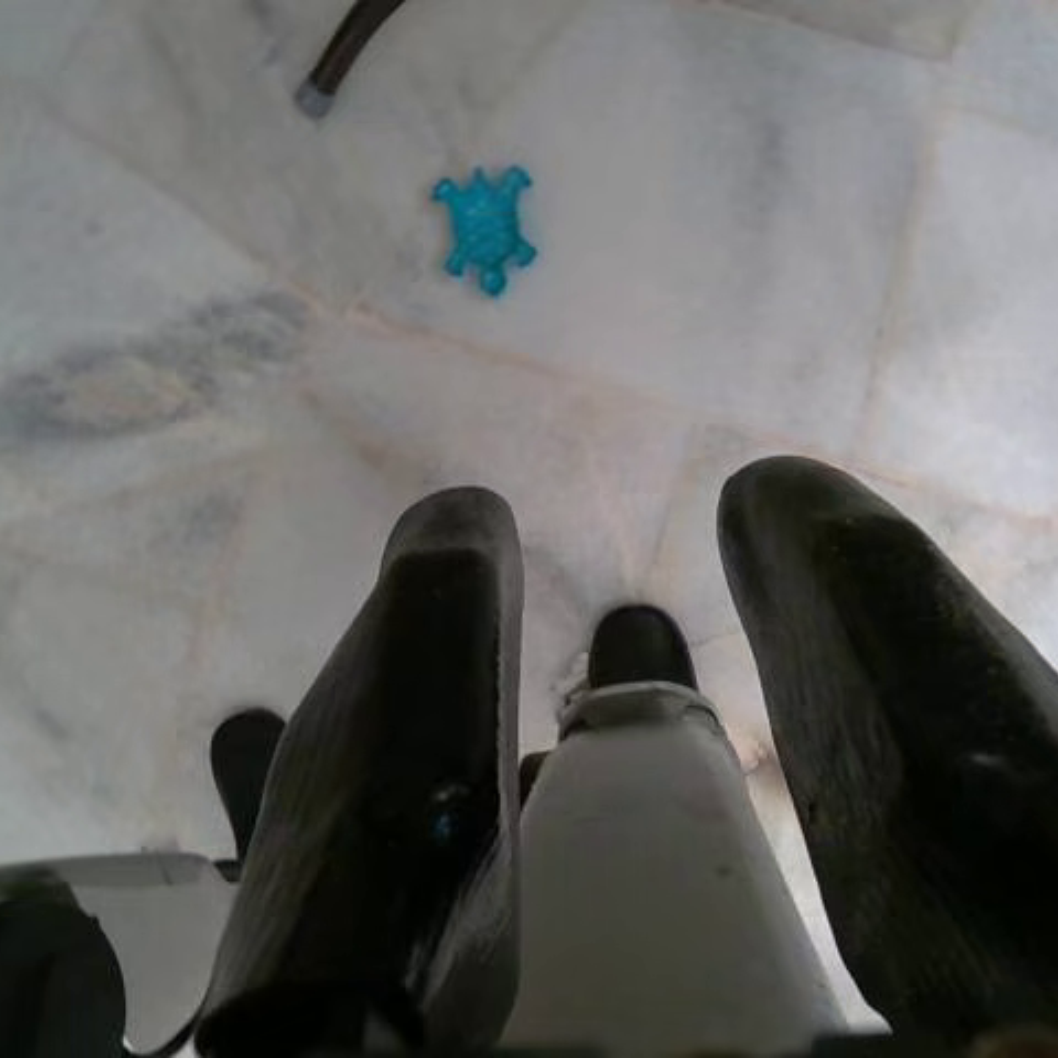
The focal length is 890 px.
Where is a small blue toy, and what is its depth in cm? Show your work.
Location: (481, 208)
Endpoints: (479, 168), (491, 293)
Span in pixels = √((491 − 479)² + (293 − 168)²) = 126 px
Real span ≈ 9.2 cm
Depth = focal length × real span / span in pixels = 890 × 9.2 / 126 = 65.0 cm
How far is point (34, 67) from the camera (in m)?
0.691
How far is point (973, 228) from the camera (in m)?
0.609
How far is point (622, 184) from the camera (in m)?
0.633
